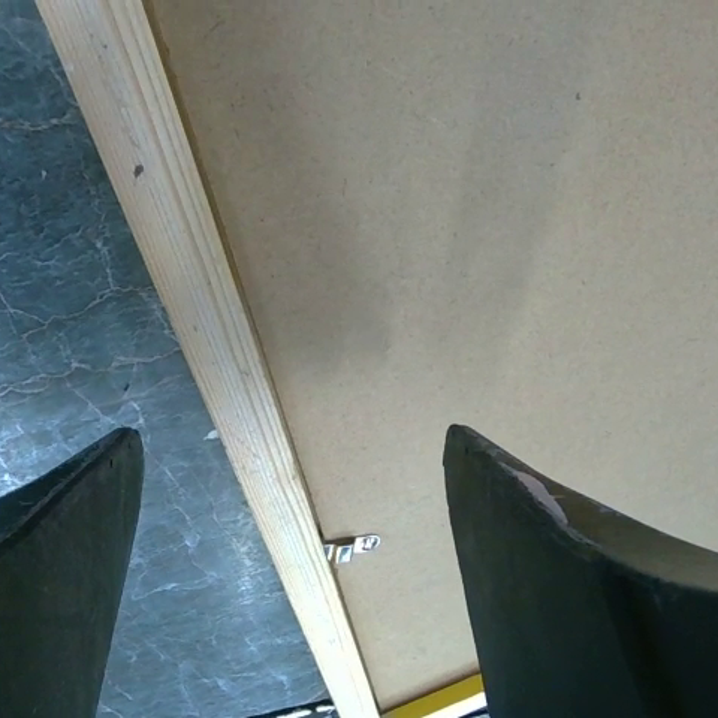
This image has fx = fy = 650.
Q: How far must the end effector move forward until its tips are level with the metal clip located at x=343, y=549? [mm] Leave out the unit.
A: 6
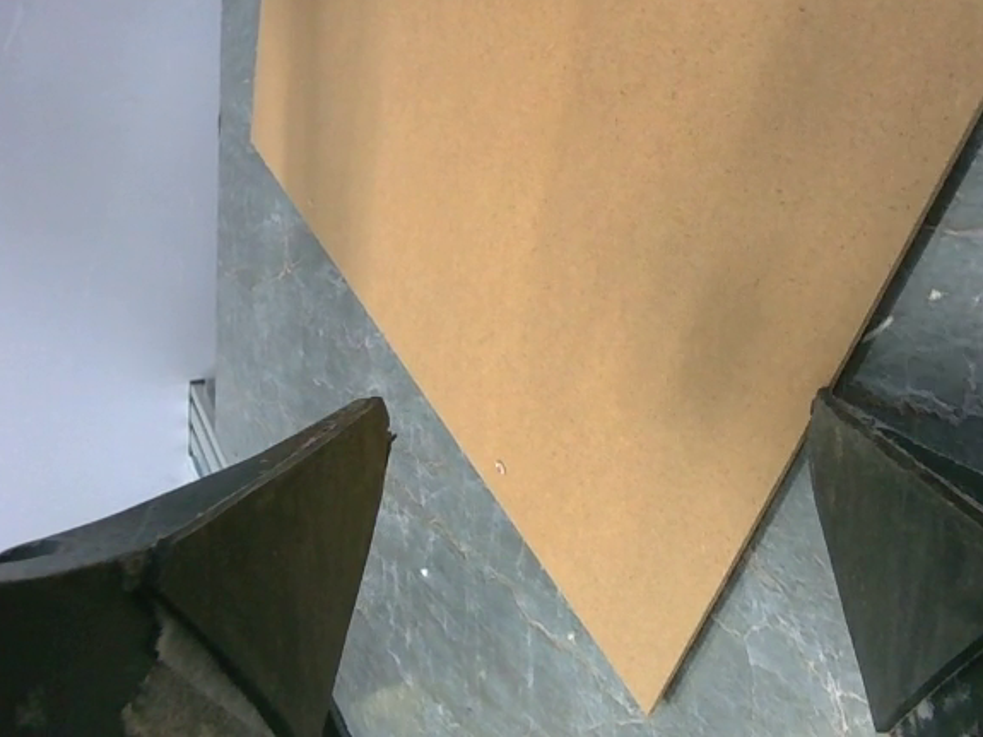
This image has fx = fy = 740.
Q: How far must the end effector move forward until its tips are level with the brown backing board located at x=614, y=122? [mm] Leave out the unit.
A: 80
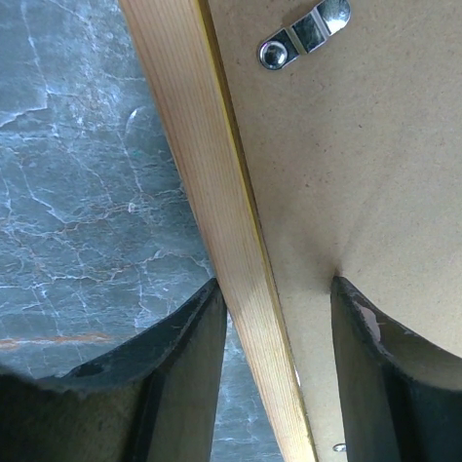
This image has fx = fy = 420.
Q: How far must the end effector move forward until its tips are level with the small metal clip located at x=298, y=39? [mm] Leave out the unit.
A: 25
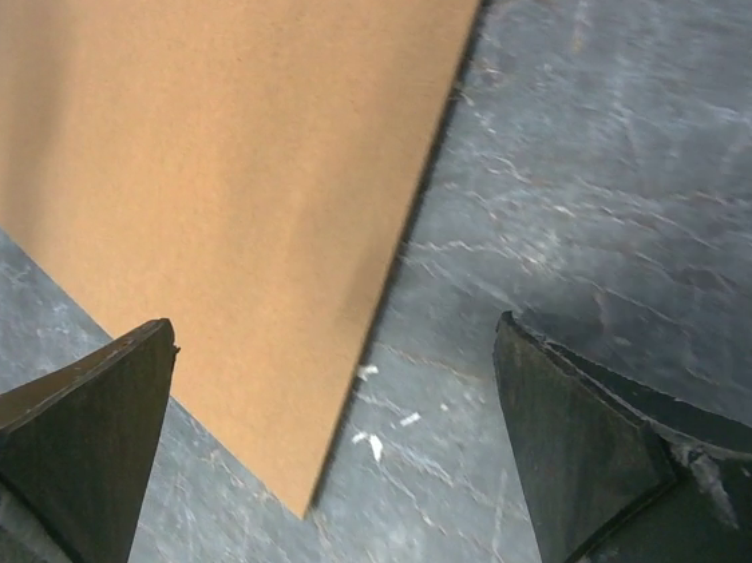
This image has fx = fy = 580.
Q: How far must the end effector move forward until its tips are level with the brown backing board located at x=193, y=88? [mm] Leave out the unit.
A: 112
